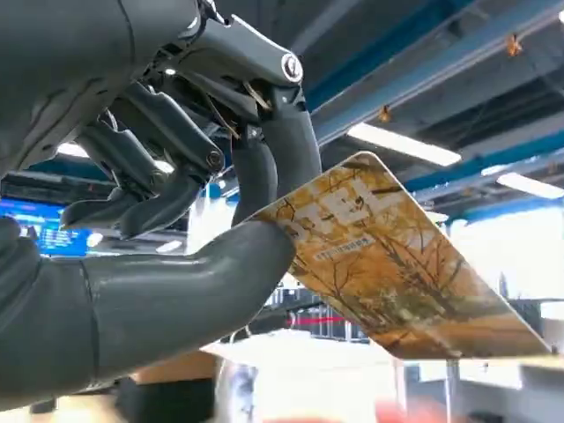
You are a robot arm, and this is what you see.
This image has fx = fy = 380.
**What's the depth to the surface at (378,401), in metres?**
0.491 m

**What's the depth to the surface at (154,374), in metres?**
1.018 m

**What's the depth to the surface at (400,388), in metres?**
0.508 m

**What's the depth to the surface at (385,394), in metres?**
0.497 m

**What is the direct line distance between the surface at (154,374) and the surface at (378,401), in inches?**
29.0 in

